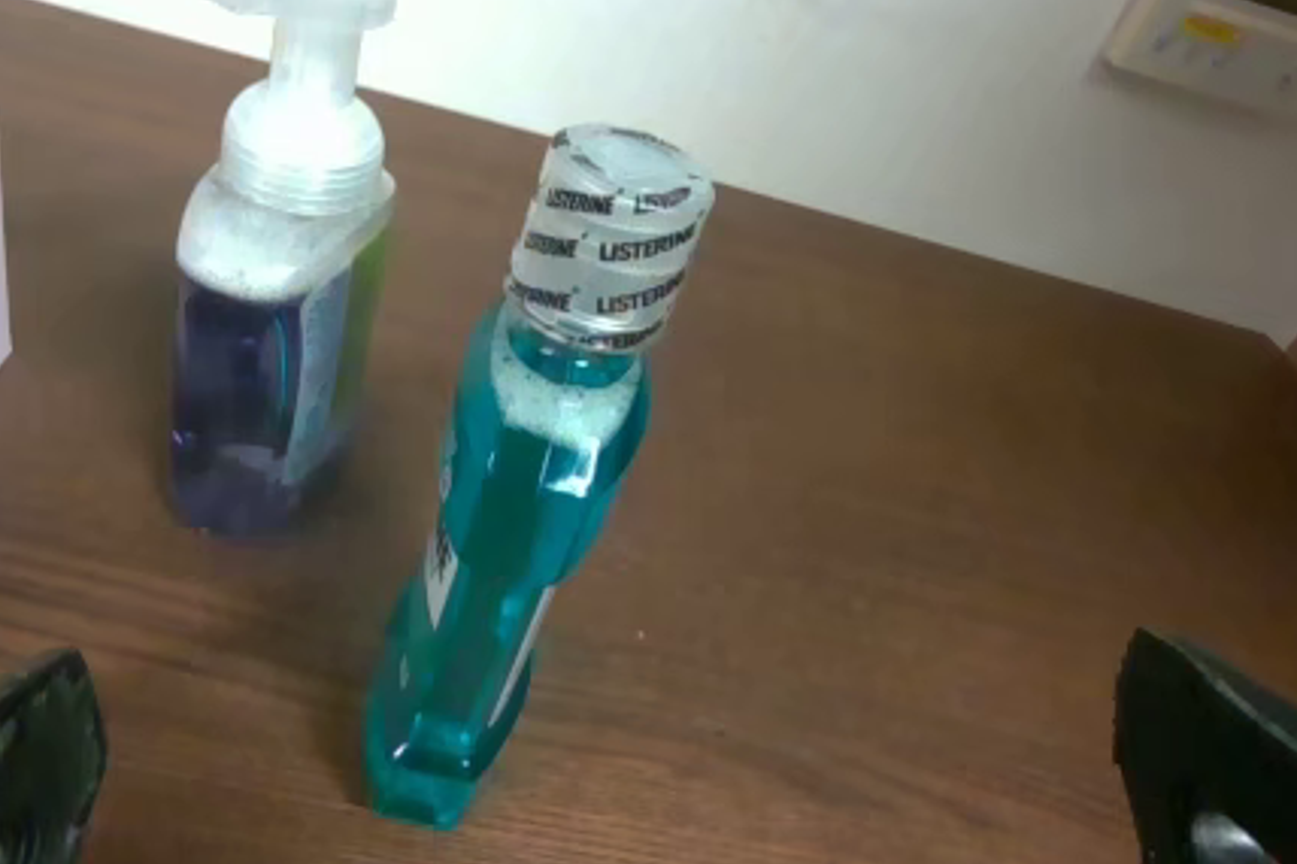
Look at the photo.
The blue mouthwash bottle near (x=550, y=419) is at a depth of 7.2 in.
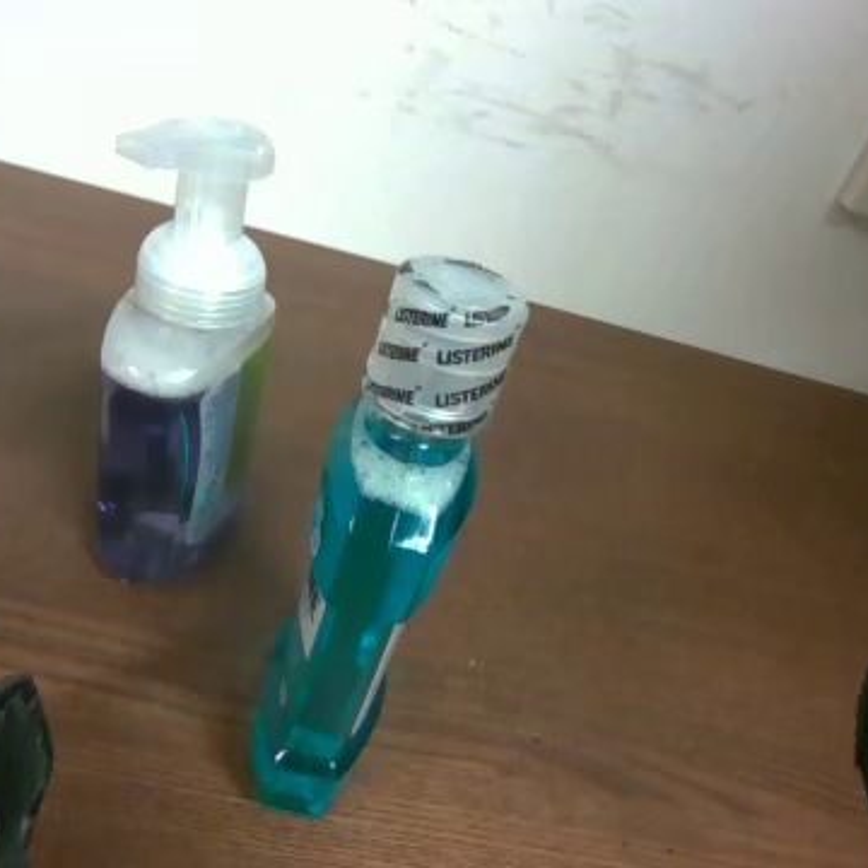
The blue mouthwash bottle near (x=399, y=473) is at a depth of 7.3 in.
